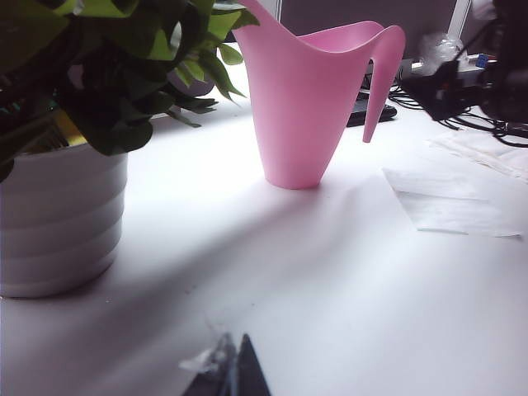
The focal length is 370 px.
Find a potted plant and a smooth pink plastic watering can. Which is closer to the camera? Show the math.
Potted plant: at (87, 65), depth ≈ 17.9 cm
Smooth pink plastic watering can: at (305, 77), depth ≈ 39.3 cm
Comparison: 17.9 < 39.3
Closer: potted plant
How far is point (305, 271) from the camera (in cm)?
36.2
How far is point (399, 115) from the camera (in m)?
0.903
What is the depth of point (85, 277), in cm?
31.6
